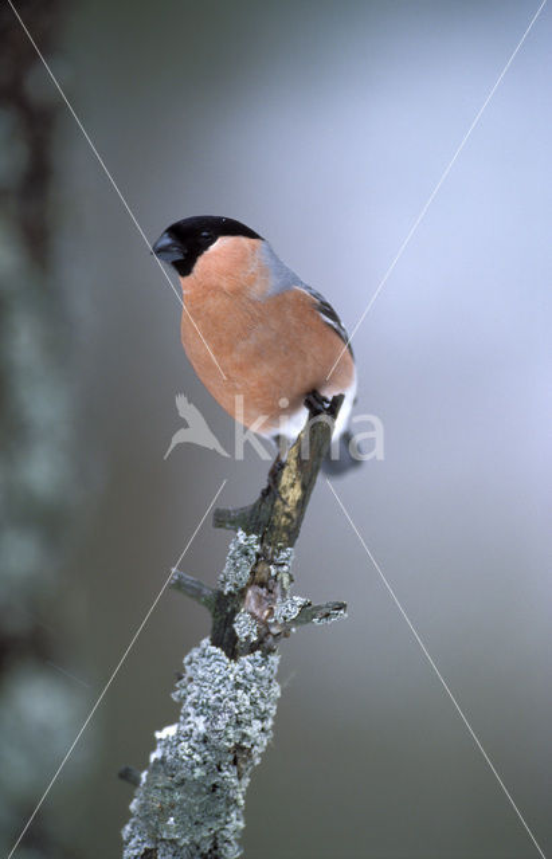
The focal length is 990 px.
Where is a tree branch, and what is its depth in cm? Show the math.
Location: (233, 666)
Edges: (172, 855), (317, 396)
Size in the image = sqrt((317 - 172)**2 + (855 - 396)**2) = 481 px
Real size ~ 19.5 cm
Depth = focal length * real size / size in the image = 990 * 19.5 / 481 = 40.1 cm
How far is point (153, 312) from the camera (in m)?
0.556
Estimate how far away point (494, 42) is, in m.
0.542
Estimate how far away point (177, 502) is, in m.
0.545
